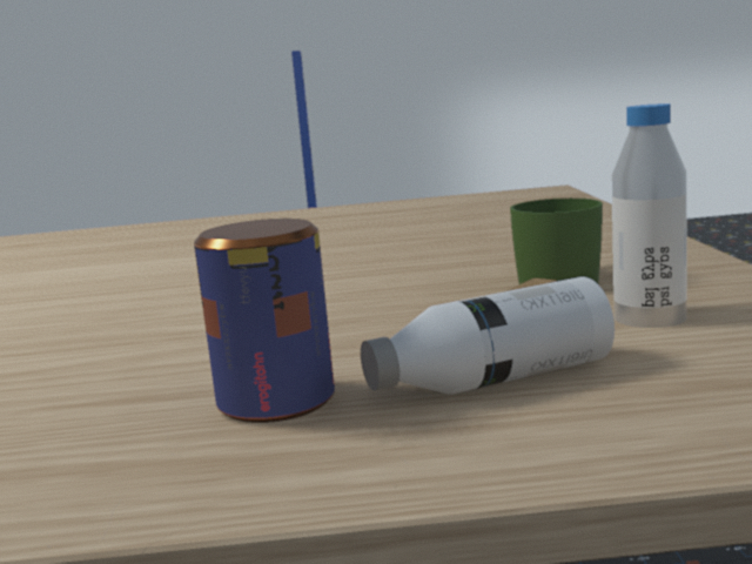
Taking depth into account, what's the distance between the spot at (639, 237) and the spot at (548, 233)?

~11.2cm.

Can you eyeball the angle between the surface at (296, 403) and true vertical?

~0 degrees.

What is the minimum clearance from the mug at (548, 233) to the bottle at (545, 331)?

~13.4cm.

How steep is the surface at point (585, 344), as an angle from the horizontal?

~75 degrees.

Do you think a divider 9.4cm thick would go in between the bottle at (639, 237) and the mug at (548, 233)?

Nope.

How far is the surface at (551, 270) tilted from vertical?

~5 degrees.

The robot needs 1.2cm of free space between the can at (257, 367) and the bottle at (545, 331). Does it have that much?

Yep.

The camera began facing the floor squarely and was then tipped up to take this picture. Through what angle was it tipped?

~76 degrees.

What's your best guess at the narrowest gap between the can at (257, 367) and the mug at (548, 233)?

~24.3cm.

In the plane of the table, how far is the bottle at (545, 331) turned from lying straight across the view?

~22 degrees.

